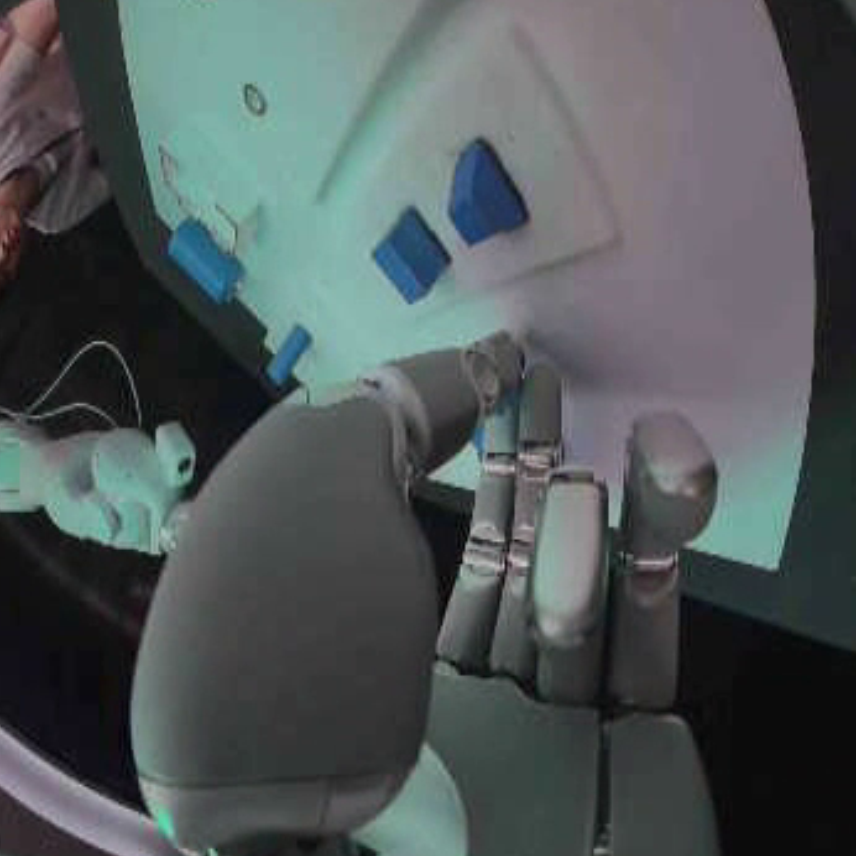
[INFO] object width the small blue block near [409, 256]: 2.0cm
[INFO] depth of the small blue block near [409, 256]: 10.3cm
